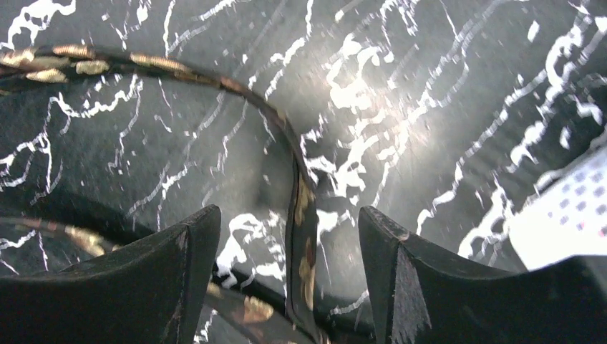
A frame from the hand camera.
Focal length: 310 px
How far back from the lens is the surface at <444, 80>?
Around 19.1 cm
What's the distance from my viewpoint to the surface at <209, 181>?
Around 20.9 cm
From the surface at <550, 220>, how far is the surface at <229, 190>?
Around 20.4 cm
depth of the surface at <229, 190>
Around 21.0 cm
